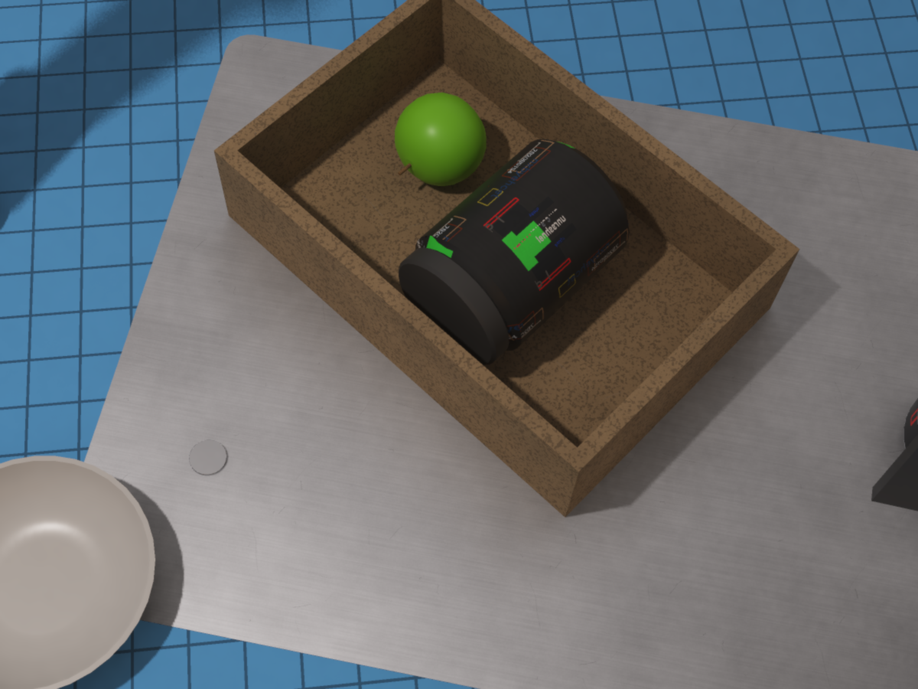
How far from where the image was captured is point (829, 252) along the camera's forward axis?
90.0cm

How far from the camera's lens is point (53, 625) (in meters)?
0.769

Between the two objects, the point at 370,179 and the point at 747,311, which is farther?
the point at 370,179

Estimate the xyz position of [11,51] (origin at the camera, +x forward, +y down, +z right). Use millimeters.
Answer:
(954, -206, -315)

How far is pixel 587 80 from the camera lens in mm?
959

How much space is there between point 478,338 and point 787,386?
20.5cm

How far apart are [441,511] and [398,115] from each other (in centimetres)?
28.8

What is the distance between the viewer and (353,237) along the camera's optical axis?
890 mm

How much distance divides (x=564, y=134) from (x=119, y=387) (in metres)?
0.332

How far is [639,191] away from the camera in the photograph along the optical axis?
881 mm

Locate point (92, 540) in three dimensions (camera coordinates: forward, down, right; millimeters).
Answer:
(791, 115, -214)

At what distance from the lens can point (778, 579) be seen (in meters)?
0.798

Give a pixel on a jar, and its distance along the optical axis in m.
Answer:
(516, 249), 0.790 m

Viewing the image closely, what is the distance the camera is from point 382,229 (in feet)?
2.933

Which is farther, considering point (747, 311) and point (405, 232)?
point (405, 232)

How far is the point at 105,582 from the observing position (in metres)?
0.781

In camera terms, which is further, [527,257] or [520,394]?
[520,394]

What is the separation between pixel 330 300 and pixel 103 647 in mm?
253
